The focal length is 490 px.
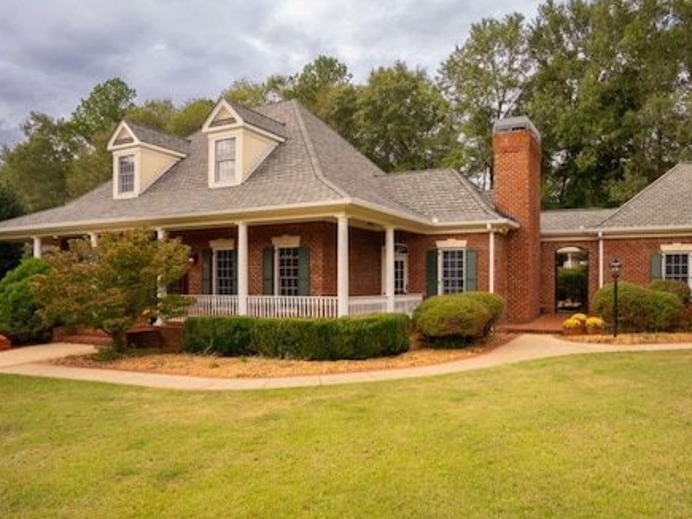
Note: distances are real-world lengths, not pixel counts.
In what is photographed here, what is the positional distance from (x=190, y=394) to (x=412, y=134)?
29381mm

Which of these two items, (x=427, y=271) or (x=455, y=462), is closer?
(x=455, y=462)

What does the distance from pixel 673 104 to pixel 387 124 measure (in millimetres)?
17112

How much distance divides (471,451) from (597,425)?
172cm

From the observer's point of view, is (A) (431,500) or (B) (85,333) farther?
(B) (85,333)

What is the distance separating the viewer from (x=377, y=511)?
11.6ft

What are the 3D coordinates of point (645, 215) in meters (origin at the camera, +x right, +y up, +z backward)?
(10.49, 1.55, -16.19)

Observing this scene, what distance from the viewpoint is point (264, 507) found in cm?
372

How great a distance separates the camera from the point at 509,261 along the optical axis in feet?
52.0

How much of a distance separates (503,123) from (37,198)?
42.0 metres

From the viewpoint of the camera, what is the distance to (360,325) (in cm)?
1061

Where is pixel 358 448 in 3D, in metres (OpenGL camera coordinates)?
(0.14, -1.92, -4.91)

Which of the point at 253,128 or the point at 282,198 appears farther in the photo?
the point at 253,128

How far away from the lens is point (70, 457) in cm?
506

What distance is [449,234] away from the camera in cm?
1531

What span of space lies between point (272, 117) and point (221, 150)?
3.08 metres

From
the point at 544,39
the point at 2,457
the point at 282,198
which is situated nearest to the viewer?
the point at 2,457

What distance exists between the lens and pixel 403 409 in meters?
6.28

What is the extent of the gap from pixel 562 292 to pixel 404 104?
18574 mm

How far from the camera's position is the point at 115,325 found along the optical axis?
38.9 feet

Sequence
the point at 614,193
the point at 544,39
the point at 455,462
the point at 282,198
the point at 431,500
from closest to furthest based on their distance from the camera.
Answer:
the point at 431,500
the point at 455,462
the point at 282,198
the point at 614,193
the point at 544,39

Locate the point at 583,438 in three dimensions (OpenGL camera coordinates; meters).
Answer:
(2.50, -1.89, -4.83)

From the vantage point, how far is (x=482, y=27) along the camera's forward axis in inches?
1300
